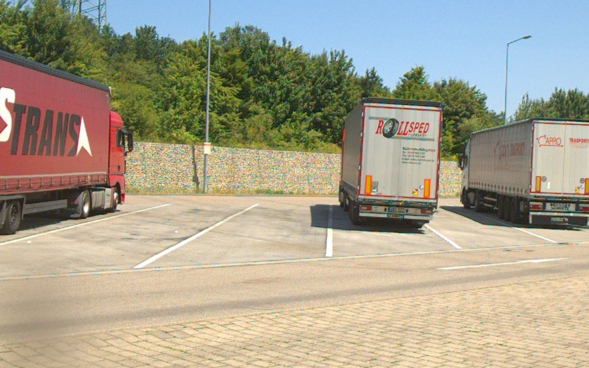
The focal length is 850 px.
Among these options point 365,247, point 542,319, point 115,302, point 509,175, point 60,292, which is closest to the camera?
point 542,319

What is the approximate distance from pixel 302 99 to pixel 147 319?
160 feet

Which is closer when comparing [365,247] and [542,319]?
[542,319]

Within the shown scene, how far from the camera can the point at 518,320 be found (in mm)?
9037

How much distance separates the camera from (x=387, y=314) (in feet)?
30.4

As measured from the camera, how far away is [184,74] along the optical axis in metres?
53.1

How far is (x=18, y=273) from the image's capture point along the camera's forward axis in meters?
14.3

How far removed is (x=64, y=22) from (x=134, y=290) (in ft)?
119

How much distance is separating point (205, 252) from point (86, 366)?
12086mm

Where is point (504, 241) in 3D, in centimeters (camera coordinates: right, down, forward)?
(623, 162, 2484)

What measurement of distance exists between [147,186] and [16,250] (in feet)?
94.9

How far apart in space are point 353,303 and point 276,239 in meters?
12.6

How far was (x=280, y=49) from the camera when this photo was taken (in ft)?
194

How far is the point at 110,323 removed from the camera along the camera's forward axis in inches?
358

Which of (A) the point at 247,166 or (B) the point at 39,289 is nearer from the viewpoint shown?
(B) the point at 39,289

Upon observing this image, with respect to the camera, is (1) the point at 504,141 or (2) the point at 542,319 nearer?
(2) the point at 542,319

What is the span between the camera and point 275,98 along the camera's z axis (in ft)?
189

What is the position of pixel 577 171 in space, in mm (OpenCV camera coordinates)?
(10709, -436, 31514)

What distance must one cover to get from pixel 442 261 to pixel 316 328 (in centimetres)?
1015

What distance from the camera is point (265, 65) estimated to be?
190 ft

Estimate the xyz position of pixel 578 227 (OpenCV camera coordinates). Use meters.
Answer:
(11.26, 1.64, 33.04)

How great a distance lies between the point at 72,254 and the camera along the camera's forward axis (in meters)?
17.2

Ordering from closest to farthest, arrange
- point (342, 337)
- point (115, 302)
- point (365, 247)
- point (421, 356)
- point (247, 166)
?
point (421, 356) < point (342, 337) < point (115, 302) < point (365, 247) < point (247, 166)
